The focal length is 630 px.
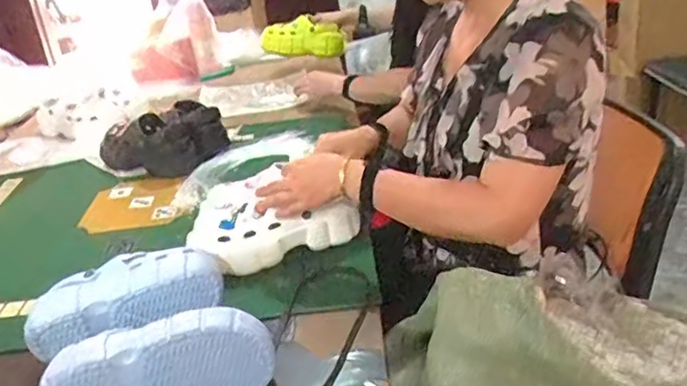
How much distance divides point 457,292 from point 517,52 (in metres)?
0.35

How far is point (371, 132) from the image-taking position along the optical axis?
1.06 meters

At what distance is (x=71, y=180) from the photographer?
1414 millimetres

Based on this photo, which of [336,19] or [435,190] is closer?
[435,190]

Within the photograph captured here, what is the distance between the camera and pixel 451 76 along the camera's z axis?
1.04 m

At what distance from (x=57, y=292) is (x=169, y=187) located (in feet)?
1.67

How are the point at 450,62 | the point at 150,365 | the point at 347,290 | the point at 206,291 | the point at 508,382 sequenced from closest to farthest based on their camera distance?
1. the point at 508,382
2. the point at 150,365
3. the point at 206,291
4. the point at 347,290
5. the point at 450,62

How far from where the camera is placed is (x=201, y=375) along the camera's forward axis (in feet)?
2.33

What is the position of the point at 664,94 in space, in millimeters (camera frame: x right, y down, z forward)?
(1127, -345, 2218)

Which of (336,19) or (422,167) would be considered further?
(336,19)

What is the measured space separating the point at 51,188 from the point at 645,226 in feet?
3.93

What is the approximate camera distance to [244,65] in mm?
2296

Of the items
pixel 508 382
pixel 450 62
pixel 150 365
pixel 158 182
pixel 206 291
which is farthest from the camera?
pixel 158 182

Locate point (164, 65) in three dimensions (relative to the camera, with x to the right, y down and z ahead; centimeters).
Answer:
(-63.1, -45.1, 222.8)

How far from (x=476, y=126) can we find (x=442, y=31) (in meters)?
0.35

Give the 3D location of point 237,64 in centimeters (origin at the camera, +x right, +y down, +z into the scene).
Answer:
(-38.6, -47.0, 230.4)

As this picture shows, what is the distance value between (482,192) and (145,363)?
0.47 m

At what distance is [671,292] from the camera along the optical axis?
203.5 cm

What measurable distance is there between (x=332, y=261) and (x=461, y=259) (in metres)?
0.25

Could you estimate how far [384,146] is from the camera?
42.34 inches

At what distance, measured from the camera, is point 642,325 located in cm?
68.6

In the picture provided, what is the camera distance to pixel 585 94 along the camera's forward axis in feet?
2.83

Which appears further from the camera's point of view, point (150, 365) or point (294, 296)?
point (294, 296)
